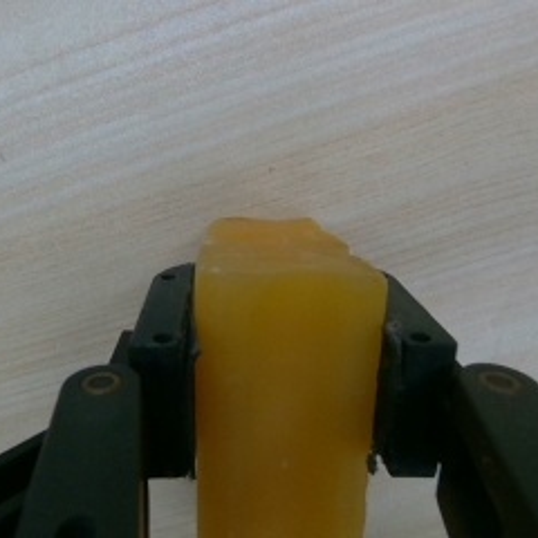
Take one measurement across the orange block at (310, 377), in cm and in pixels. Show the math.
Real size ≈ 3.0 cm
Edges: (196, 377), (377, 377)
Size in pixels = 377 − 196 = 181 px
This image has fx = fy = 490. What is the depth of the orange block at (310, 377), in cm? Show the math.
Depth = focal length × real size ÷ size in pixels = 490 × 3.0 ÷ 181 = 8.1 cm
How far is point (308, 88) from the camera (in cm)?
12.5
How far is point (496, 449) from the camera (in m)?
0.058
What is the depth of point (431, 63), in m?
0.124
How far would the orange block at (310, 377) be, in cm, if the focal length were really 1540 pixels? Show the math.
Depth = focal length × real size ÷ size in pixels = 1540 × 3.0 ÷ 181 = 25.5 cm
